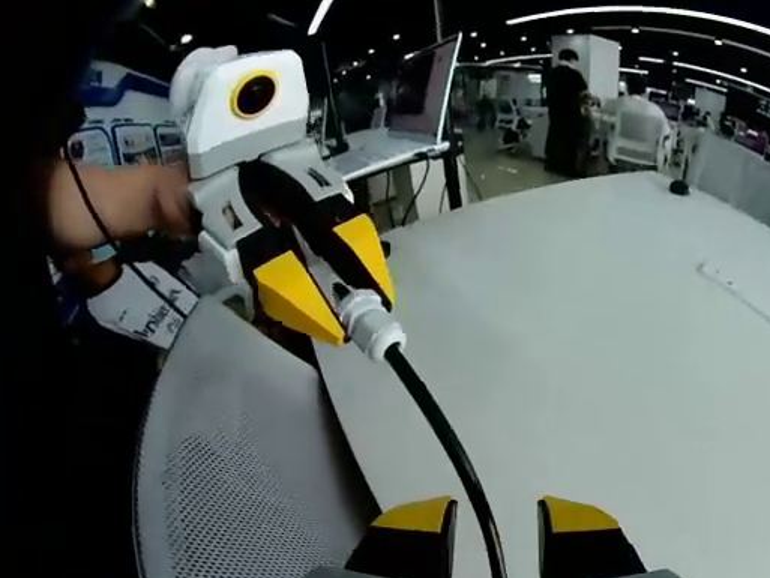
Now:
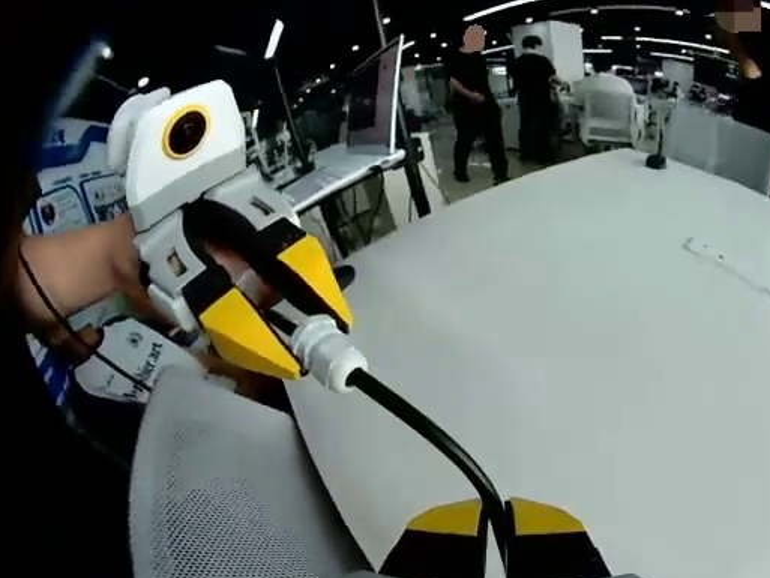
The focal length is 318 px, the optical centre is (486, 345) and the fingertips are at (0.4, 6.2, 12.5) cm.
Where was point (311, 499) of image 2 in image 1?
[330, 454]
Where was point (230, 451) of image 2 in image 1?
[254, 398]
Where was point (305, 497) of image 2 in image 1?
[324, 452]
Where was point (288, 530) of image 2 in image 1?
[306, 480]
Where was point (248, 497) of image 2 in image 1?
[266, 447]
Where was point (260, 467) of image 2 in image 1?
[282, 417]
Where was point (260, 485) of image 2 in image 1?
[280, 435]
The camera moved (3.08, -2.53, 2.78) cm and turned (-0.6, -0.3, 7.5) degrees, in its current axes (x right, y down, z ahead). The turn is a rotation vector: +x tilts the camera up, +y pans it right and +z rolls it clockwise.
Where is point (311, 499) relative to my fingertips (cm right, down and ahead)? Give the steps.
Match in image 1: (330, 454)
Lens distortion: too large to triangulate
Estimated depth: about 24.9 cm
Right of the camera: about -17.0 cm
Down from the camera: about 14.9 cm
From the fingertips = (right, down, depth) - fingertips = (-17.0, 14.9, 24.9) - (0.4, 6.2, 12.5) = (-17.4, 8.7, 12.4) cm
Would closing now pinch that exact spot? no
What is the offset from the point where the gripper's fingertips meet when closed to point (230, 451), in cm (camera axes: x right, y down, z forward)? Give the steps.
Match in image 1: (254, 398)
Lens distortion: too large to triangulate
Estimated depth: about 20.9 cm
Right of the camera: about -23.5 cm
Down from the camera: about 9.6 cm
From the fingertips = (right, down, depth) - fingertips = (-23.5, 9.6, 20.9) - (0.4, 6.2, 12.5) = (-23.9, 3.4, 8.4) cm
Would closing now pinch that exact spot? no
